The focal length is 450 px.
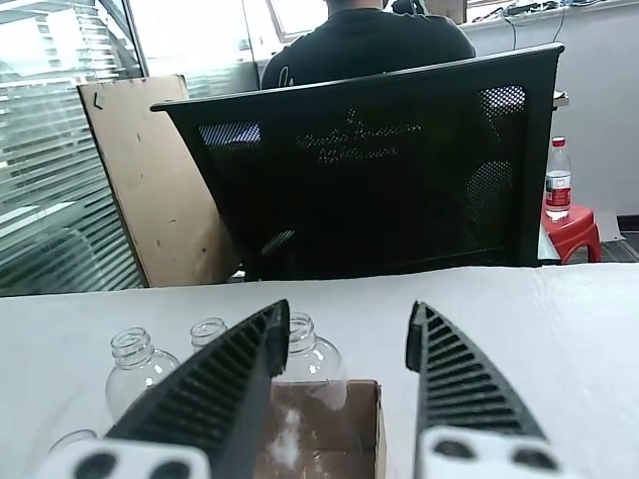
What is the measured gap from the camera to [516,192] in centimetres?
55.9

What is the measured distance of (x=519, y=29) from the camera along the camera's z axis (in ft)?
5.17

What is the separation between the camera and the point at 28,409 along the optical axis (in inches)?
14.68

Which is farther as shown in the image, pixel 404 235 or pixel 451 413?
pixel 404 235

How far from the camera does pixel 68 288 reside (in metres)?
0.97

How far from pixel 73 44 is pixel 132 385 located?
3.284 feet

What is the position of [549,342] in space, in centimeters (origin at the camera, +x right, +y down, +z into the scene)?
(19.1, 8.5, 37.5)

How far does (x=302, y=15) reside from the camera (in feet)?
5.90

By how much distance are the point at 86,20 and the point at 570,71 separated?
5.479 ft

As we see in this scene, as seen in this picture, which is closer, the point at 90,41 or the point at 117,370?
the point at 117,370

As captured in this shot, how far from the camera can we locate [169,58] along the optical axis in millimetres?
1337

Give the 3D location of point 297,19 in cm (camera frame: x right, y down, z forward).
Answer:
(-8.7, -86.3, 180.2)

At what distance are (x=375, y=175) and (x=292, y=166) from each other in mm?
110

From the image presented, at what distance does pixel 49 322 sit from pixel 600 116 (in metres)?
2.02

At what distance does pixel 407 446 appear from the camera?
0.999 feet

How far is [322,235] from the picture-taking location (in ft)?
2.15

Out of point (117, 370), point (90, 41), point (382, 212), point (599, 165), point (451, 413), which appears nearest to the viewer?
point (451, 413)

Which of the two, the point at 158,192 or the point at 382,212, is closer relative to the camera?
the point at 382,212

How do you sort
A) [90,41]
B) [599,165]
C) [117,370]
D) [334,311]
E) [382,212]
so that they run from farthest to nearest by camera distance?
[599,165], [90,41], [382,212], [334,311], [117,370]

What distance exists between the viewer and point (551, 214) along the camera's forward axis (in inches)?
56.74

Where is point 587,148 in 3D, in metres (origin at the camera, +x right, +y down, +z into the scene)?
(1.115, -0.381, 1.883)

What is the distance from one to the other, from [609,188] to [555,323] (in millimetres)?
1894

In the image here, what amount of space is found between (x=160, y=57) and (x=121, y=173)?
0.45m
